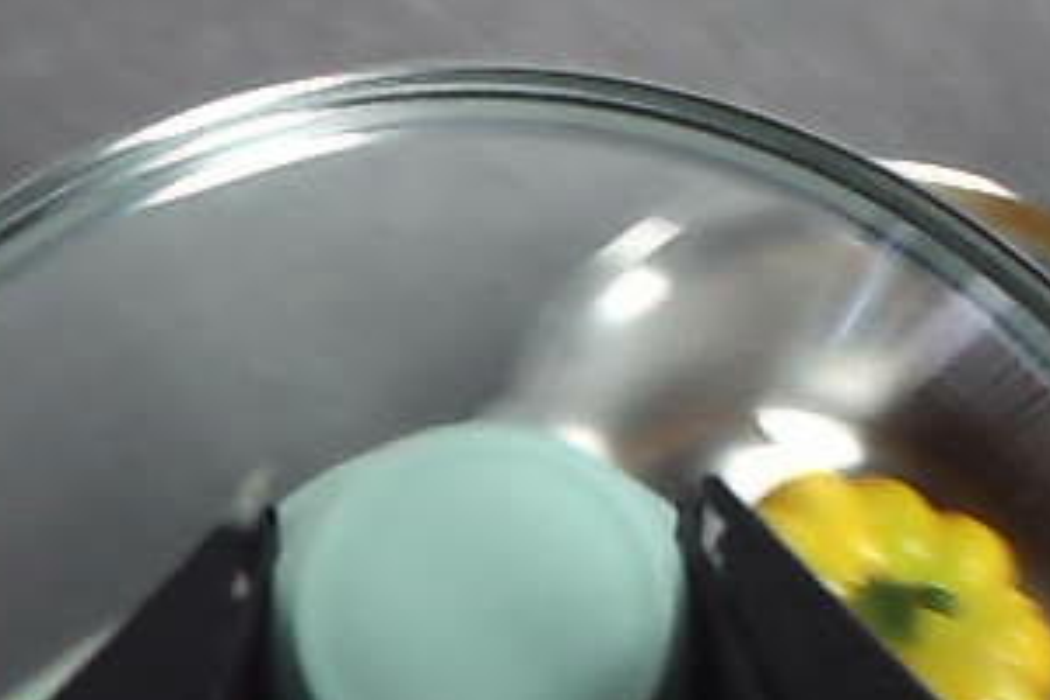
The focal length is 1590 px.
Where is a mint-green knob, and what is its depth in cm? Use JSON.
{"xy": [481, 624], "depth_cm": 10.7}
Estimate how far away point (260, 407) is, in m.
0.170
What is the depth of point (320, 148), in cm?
18.0
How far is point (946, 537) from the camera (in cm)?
17.2
